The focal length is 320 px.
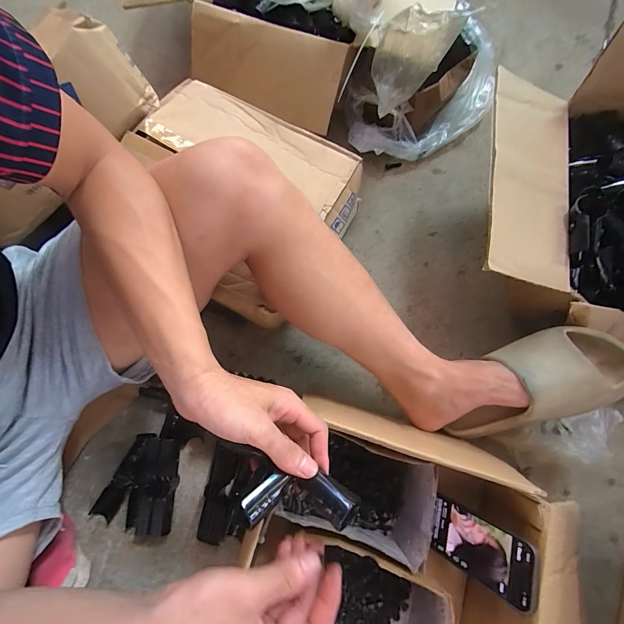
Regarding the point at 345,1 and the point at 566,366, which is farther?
the point at 345,1

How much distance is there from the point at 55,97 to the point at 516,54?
0.822 m

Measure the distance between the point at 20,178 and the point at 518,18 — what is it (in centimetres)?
94.2

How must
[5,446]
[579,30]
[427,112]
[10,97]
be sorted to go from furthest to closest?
[579,30] > [427,112] > [5,446] > [10,97]

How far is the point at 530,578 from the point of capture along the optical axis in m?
0.362

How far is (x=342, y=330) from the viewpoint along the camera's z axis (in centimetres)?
39.3

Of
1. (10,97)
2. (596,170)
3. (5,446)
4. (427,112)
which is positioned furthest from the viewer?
(427,112)

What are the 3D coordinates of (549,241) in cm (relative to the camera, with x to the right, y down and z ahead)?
(31.4, -9.3, 42.0)

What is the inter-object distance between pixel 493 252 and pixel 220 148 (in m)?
0.338

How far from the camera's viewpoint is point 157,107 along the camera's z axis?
1.579 ft

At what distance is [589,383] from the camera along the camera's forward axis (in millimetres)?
386

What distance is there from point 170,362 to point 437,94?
586 millimetres

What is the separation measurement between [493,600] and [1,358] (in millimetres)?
656

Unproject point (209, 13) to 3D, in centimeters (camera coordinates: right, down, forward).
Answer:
(-17.3, -50.2, 52.3)

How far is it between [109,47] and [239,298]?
0.381 metres

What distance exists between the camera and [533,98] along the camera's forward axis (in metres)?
0.450

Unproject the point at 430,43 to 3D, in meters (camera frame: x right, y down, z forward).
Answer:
(0.159, -0.360, 0.418)

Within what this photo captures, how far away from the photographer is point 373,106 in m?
0.546

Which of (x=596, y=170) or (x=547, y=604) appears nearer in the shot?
(x=547, y=604)

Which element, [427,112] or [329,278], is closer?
[329,278]

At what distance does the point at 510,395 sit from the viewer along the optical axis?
1.337 ft

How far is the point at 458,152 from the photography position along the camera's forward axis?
0.614 meters

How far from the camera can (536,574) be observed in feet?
1.185
